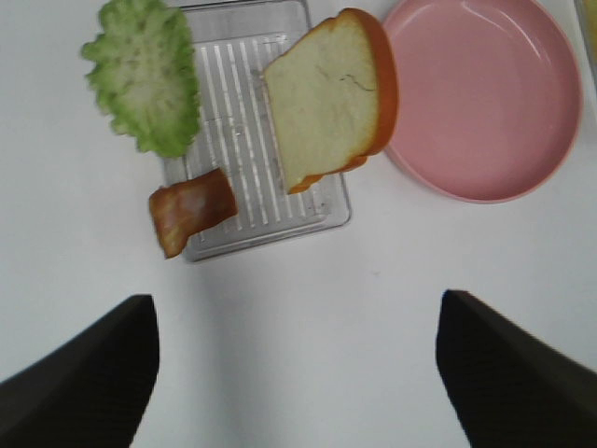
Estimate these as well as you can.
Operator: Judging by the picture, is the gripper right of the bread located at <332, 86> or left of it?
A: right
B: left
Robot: B
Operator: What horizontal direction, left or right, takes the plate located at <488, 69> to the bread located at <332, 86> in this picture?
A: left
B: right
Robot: A
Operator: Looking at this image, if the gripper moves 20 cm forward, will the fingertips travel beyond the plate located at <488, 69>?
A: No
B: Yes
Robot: A
